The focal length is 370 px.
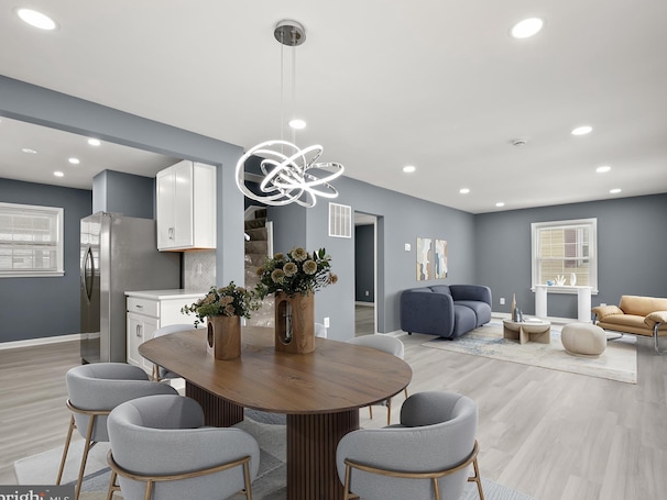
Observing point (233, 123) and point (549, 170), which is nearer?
point (233, 123)

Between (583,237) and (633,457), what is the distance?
623cm

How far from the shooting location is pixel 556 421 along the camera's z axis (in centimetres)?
290

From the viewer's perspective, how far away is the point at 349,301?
212 inches

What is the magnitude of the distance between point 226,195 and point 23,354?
3.98m

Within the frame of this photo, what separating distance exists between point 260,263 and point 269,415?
2845 millimetres

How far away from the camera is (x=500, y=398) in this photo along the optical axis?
11.2ft

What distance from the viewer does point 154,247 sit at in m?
4.61

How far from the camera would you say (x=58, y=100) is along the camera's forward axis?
2.76m

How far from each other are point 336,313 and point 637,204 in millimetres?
6087

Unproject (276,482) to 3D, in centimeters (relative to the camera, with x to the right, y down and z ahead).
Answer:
(-33, 135, 216)

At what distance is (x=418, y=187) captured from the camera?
605 centimetres

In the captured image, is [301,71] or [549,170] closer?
[301,71]

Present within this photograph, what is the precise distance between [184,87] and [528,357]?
486cm

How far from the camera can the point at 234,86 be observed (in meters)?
2.65

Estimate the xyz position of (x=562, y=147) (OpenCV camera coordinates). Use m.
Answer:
(2.50, -1.11, 4.00)

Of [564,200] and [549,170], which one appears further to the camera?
[564,200]

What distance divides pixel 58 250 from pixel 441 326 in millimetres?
6207

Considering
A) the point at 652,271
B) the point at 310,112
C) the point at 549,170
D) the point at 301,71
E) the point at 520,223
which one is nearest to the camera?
the point at 301,71

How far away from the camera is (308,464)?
1743 mm

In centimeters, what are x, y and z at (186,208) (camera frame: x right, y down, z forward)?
(-157, -45, 402)

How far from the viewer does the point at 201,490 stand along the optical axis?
1324 millimetres

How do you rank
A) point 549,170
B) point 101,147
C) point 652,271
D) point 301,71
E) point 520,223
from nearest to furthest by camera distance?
point 301,71
point 101,147
point 549,170
point 652,271
point 520,223
